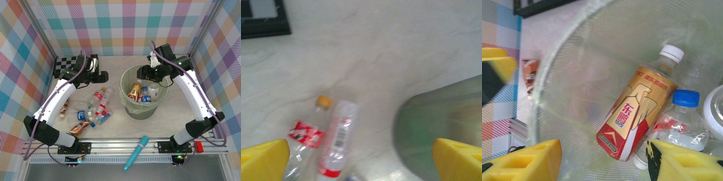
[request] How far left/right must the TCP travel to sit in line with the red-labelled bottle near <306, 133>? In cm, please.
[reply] left by 9.1 centimetres
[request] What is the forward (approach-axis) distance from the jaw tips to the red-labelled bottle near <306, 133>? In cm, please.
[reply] 12.9 centimetres
